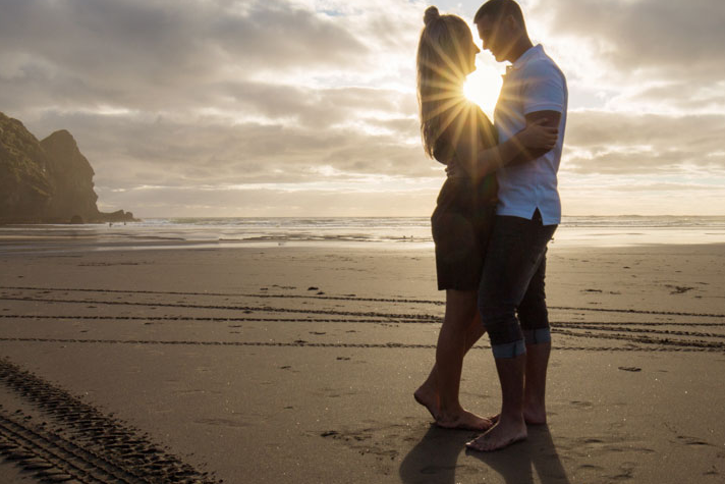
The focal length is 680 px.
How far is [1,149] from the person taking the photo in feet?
262

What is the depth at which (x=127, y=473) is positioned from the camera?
300 cm

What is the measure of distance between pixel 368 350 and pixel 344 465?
2.41m

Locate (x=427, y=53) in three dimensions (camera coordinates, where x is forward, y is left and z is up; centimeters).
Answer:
(326, -33, 91)

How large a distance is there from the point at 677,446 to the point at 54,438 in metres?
2.85

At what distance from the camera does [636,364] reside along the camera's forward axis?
444cm

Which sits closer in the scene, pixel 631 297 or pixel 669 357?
pixel 669 357

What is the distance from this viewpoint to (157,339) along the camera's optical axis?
20.1 ft

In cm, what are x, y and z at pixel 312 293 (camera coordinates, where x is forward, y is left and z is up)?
(908, 57, -66)

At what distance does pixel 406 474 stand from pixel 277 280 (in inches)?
321

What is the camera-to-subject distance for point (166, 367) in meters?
5.01

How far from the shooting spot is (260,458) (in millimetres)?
3097

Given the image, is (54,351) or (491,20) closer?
(491,20)

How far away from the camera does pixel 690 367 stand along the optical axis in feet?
13.9

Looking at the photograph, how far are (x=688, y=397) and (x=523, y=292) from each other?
1313 mm

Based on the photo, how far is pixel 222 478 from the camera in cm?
287

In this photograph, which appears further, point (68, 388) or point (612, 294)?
point (612, 294)

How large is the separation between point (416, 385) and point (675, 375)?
1649 millimetres

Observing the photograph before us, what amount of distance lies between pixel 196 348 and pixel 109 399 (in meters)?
1.47

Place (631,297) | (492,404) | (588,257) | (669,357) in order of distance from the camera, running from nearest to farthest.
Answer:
(492,404) < (669,357) < (631,297) < (588,257)

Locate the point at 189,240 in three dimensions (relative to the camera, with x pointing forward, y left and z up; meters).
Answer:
(24.76, 5.61, 0.07)

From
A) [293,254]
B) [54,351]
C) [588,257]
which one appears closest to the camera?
[54,351]

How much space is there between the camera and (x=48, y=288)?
1033cm
